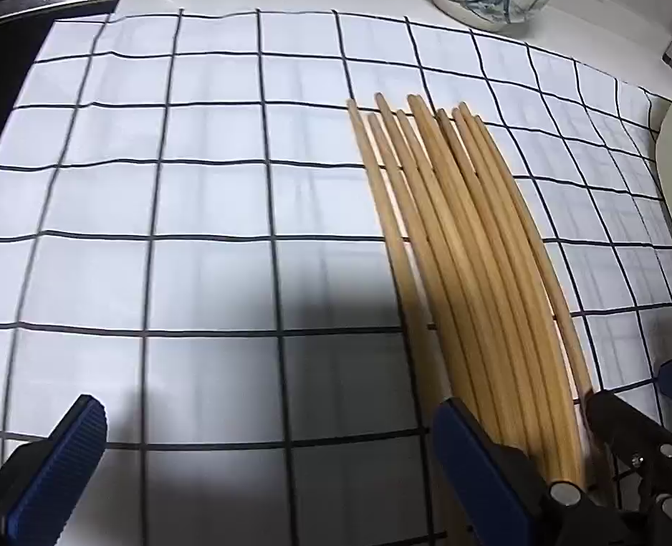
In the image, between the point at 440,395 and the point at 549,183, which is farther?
the point at 549,183

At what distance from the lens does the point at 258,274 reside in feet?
0.527

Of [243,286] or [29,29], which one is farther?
[29,29]

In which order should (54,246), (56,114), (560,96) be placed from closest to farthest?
(54,246) → (56,114) → (560,96)

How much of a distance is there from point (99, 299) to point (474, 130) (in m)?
0.201

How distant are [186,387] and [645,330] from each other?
0.737 feet

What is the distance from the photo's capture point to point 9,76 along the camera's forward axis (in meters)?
0.193

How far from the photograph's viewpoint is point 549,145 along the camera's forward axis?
0.784 ft

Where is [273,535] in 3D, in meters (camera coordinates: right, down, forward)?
(-0.017, 0.083, 0.120)

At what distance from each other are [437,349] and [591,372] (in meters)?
0.081

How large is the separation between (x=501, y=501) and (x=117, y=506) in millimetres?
111

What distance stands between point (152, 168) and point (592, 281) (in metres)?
0.216

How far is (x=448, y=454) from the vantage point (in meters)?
0.103

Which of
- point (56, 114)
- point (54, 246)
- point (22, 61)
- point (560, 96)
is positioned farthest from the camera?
point (560, 96)

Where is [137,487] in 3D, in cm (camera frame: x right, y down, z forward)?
(-6.0, 6.8, 11.6)

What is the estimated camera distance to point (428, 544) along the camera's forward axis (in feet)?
0.418

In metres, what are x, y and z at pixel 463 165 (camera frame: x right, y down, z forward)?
(0.064, -0.053, 0.209)

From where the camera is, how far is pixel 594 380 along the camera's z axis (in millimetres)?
171

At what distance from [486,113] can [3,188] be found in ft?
0.839

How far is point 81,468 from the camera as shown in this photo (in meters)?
0.083

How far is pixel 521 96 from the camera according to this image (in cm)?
25.4

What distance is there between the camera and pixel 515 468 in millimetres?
82

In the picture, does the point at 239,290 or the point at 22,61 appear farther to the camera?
the point at 22,61
